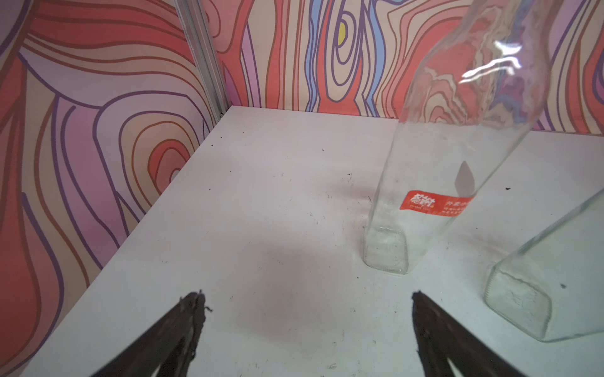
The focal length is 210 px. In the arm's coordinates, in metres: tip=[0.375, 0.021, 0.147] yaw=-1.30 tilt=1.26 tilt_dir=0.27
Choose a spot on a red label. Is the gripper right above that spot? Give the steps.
Red label: at (422, 202)
Where the gripper would land: (302, 358)
Error right in the picture ≈ 0.081 m
Error up in the picture ≈ 0.061 m
Picture right, in the arm's axes = (cos(yaw), sin(yaw)) = (cos(-1.30), sin(-1.30)) = (0.267, -0.964)
Picture up, in the arm's axes = (-sin(yaw), cos(yaw)) = (0.964, 0.267)
Move = error right · picture right + error up · picture up = 0.081 · (0.267, -0.964) + 0.061 · (0.964, 0.267) = (0.080, -0.062) m
Goal = tip + move = (0.375, 0.021) + (0.080, -0.062) = (0.455, -0.041) m
Distance to move = √(0.080² + (-0.062)²) = 0.101 m
Lined up (within 0.02 m)? 0.101 ≥ 0.02, so no
